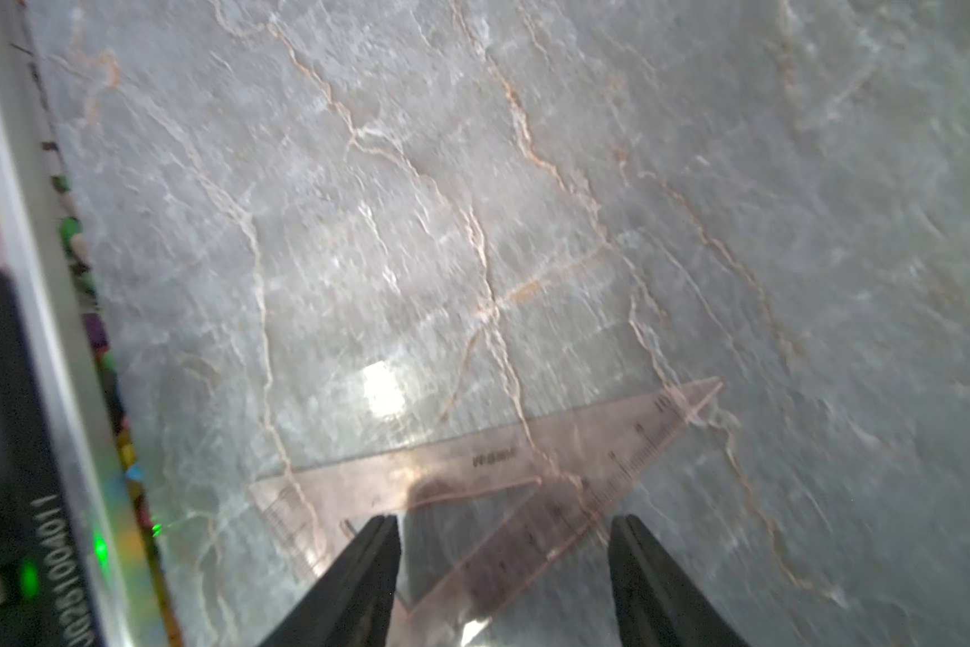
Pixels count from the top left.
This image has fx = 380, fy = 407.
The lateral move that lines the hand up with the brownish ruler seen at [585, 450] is 22 mm to the right.
